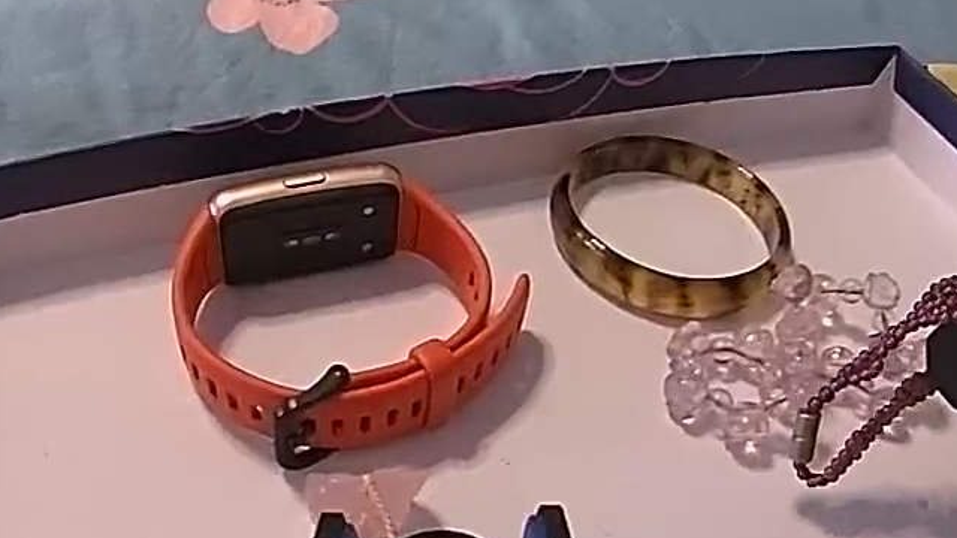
Operator: In an upside-down mirrored copy of this picture, flipped only top to bottom, which half holds the part of the white tray at (x=48, y=525): right or left?
Robot: left
Operator: If each half of the frame held a separate inventory, which half's inventory, right or left, would be missing the orange watch?
Robot: right
Operator: Which image direction, left or right, takes a centred tool away from the orange watch?
Robot: right
